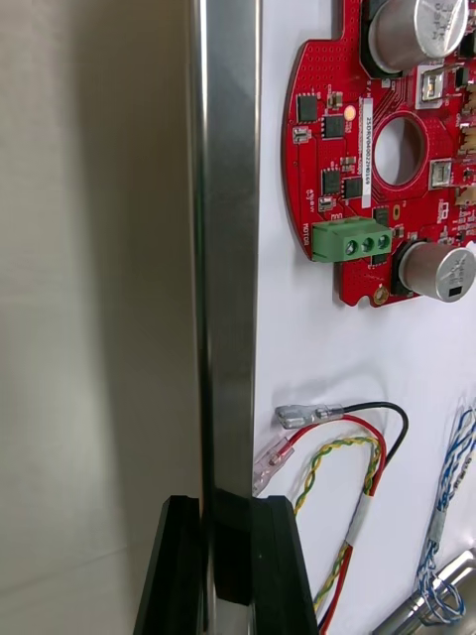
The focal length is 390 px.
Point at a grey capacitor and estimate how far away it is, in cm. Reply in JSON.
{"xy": [431, 270], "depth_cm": 14.4}
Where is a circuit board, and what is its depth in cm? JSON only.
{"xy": [334, 117], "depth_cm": 12.7}
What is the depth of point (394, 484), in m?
0.214
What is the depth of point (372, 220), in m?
0.141
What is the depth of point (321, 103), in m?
0.124
